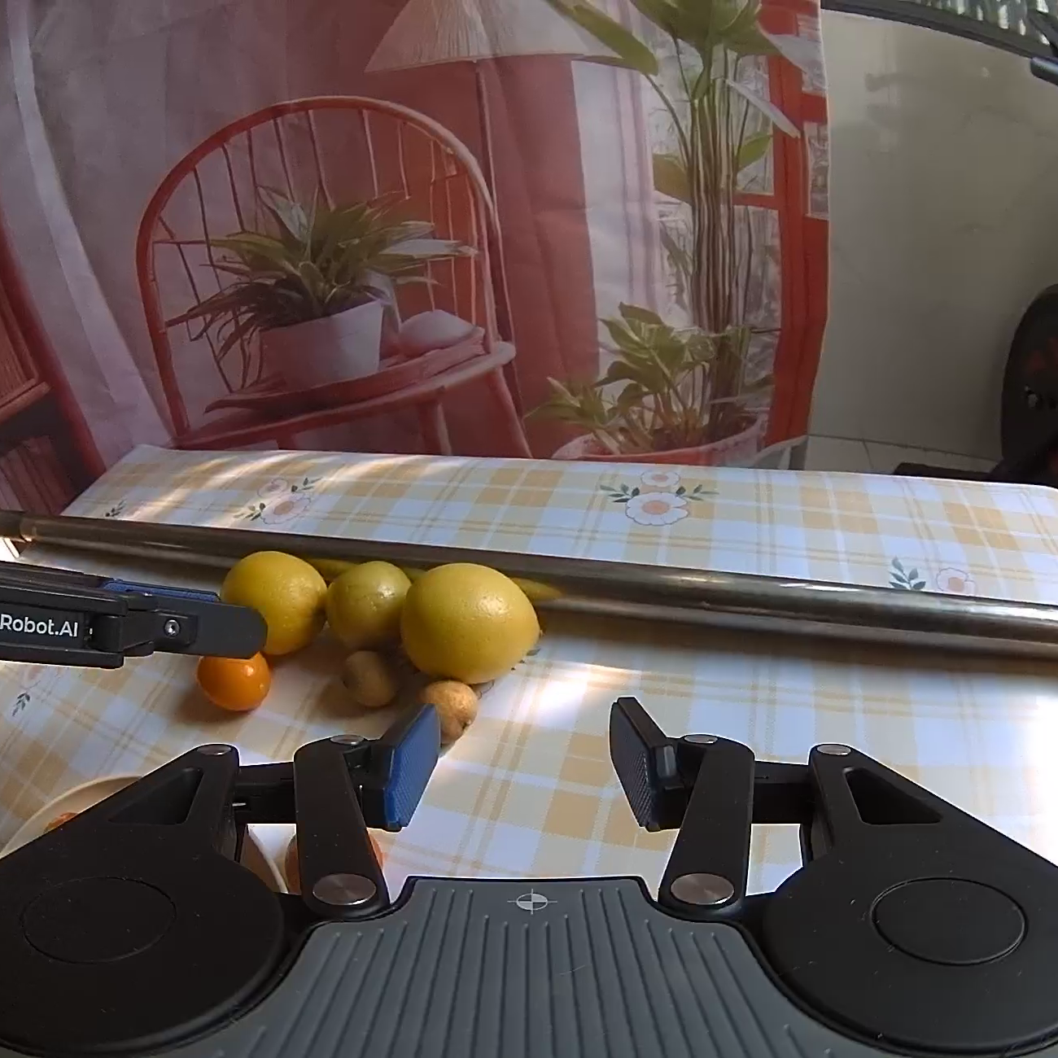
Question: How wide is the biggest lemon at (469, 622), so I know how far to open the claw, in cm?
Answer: Roughly 6.1 cm.

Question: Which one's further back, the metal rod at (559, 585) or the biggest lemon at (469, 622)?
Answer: That would be the metal rod.

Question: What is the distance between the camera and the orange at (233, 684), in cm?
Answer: About 27.2 cm.

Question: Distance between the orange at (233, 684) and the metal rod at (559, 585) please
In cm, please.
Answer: I'd say 16.9 cm.

